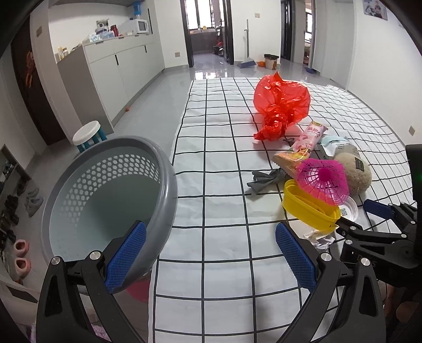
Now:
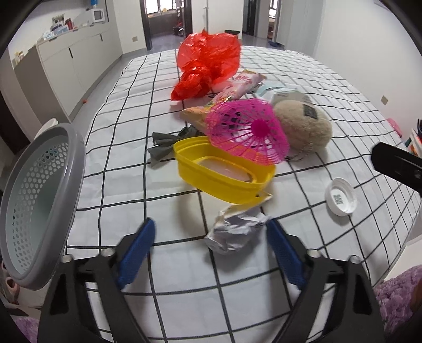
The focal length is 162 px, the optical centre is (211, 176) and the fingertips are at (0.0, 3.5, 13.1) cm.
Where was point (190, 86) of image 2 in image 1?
[275, 132]
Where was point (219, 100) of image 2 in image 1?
[300, 150]
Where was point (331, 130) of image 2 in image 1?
[371, 178]
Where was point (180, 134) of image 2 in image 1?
[271, 173]
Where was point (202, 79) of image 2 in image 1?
[282, 126]
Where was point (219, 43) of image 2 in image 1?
[293, 91]
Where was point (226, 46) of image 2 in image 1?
[299, 96]
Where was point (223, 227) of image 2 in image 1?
[315, 245]
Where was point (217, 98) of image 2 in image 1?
[297, 146]
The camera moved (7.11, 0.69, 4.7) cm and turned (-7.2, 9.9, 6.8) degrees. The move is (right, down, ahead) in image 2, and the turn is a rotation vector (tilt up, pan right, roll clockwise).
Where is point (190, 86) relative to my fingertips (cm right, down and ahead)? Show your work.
In image 1: (275, 132)
Lens distortion: too large to triangulate
Estimated depth ≈ 17.2 cm
Right of the camera ≈ -2.5 cm
Down from the camera ≈ -10.8 cm
Offset = (right, down, depth) - fingertips = (-2.5, -10.8, 17.2) - (0.0, 3.5, 13.1) = (-2.5, -14.3, 4.1) cm
Between the fingers? no
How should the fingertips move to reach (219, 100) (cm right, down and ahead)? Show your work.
In image 1: (300, 150)
Lens distortion: too large to triangulate
Estimated depth ≈ 15.5 cm
Right of the camera ≈ 0.8 cm
Down from the camera ≈ -7.9 cm
Offset = (right, down, depth) - fingertips = (0.8, -7.9, 15.5) - (0.0, 3.5, 13.1) = (0.8, -11.4, 2.4) cm
Between the fingers? no
